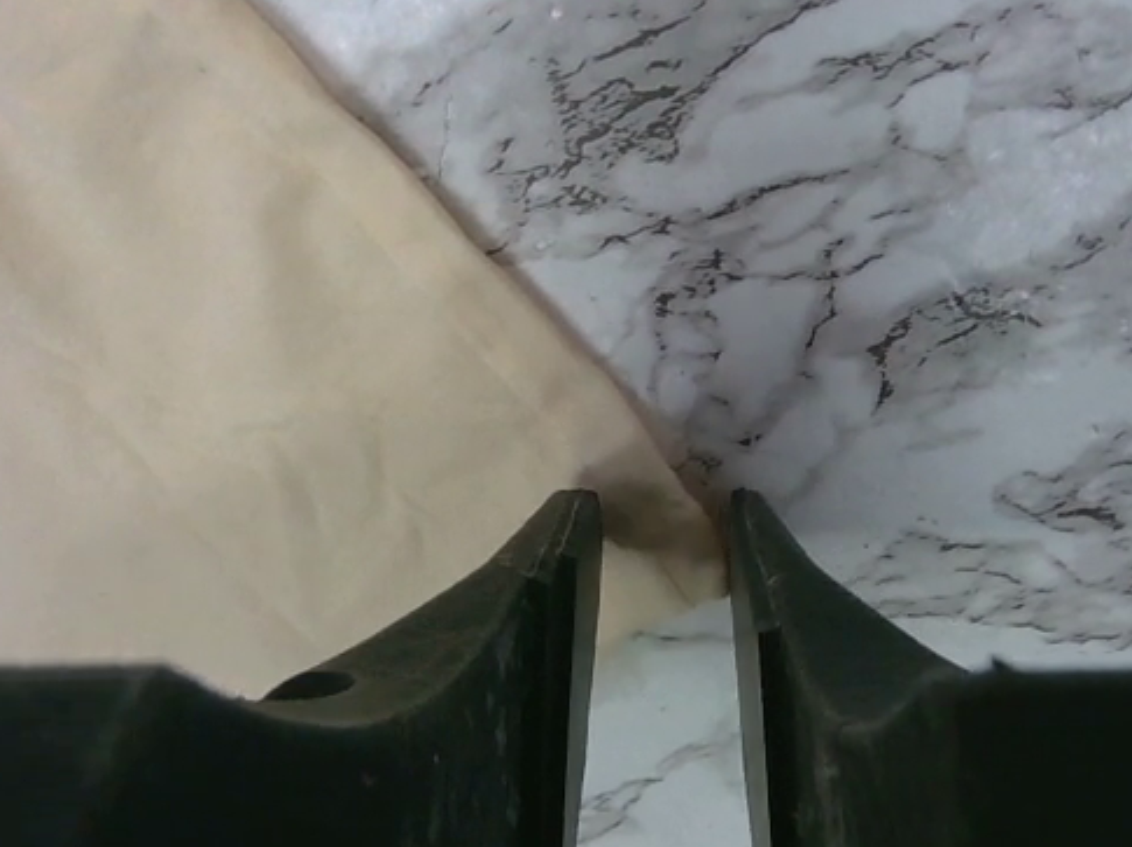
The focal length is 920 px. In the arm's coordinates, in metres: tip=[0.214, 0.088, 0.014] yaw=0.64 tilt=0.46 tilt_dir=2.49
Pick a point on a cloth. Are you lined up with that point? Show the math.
Cloth: pixel (255, 407)
Where the gripper would land: (668, 506)
Error right in the picture ≈ -0.069 m
Error up in the picture ≈ 0.016 m
Picture right, in the arm's axes = (cos(yaw), sin(yaw)) = (cos(0.64), sin(0.64)) = (0.802, 0.597)
Picture up, in the arm's axes = (-sin(yaw), cos(yaw)) = (-0.597, 0.802)
Move = error right · picture right + error up · picture up = -0.069 · (0.802, 0.597) + 0.016 · (-0.597, 0.802) = (-0.065, -0.028) m
Target = tip + move = (0.214, 0.088) + (-0.065, -0.028) = (0.149, 0.060) m
Length of the move = √((-0.065)² + (-0.028)²) = 0.071 m
Lined up (within 0.02 m)? 0.071 ≥ 0.02, so no
